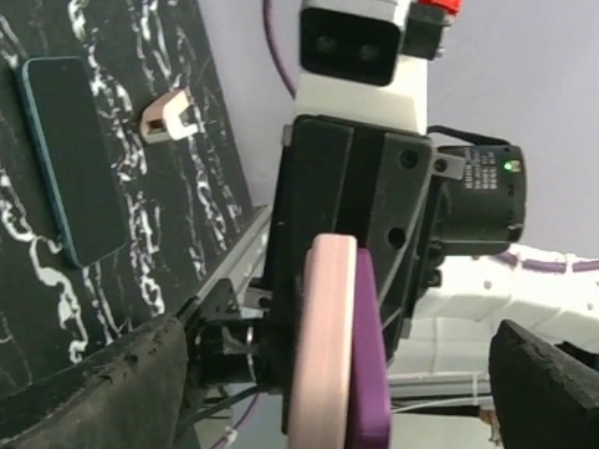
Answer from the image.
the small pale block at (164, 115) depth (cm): 57
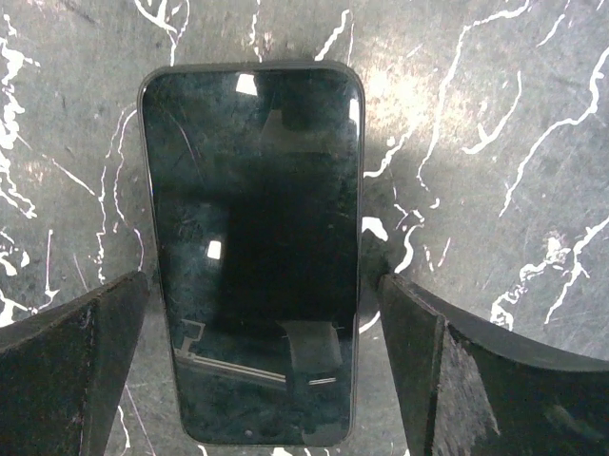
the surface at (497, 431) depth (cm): 7
